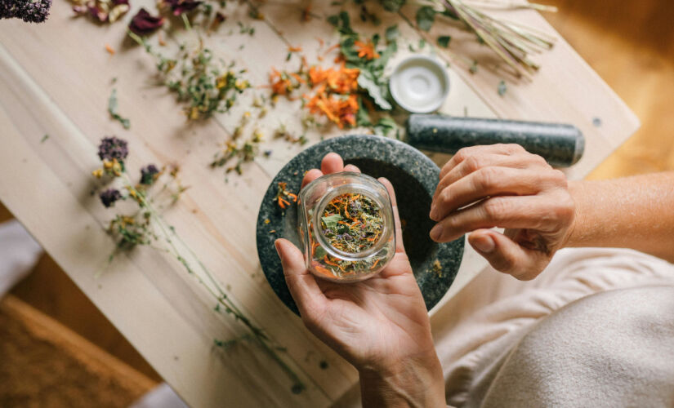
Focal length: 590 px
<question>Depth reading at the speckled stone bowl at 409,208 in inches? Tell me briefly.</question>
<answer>Estimated at 18.9 inches.</answer>
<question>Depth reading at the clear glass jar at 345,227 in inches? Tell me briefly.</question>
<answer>Estimated at 16.3 inches.</answer>
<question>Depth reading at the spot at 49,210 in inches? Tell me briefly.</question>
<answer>Estimated at 20.1 inches.</answer>
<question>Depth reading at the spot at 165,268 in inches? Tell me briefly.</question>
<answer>Estimated at 20.2 inches.</answer>
